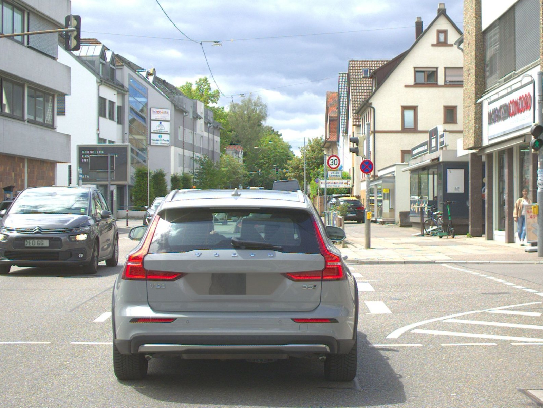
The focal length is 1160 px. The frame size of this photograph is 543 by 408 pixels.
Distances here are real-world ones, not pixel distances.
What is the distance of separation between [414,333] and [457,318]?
1.37 metres

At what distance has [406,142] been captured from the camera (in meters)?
75.5

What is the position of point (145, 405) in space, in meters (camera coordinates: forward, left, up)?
(8.06, 0.87, -1.38)

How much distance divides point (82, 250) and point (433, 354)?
36.3 ft

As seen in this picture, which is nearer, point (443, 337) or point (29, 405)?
point (29, 405)

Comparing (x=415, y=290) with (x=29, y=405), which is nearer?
(x=29, y=405)

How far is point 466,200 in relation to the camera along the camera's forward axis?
43177mm

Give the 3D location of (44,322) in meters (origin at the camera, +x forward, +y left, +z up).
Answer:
(13.17, 2.57, -1.33)

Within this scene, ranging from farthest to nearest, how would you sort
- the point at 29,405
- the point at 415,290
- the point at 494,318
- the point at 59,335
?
the point at 415,290 > the point at 494,318 > the point at 59,335 > the point at 29,405

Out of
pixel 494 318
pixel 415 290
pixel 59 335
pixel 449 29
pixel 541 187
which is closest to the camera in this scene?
pixel 59 335

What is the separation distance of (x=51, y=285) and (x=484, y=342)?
28.9ft

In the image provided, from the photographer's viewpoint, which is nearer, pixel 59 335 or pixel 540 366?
pixel 540 366

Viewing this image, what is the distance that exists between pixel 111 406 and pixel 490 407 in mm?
2663

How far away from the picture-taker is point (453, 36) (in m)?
75.7

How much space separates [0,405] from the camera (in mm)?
8100

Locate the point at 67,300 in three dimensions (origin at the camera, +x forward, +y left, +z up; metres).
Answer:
(15.73, 2.76, -1.29)

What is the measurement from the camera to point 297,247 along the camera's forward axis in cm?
958

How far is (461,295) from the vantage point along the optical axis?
53.0 feet

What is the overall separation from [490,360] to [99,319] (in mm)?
4966

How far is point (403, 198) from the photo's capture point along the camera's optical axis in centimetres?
6380

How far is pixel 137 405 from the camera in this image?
8.06 m

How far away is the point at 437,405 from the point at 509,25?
26.9m

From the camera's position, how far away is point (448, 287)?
691 inches
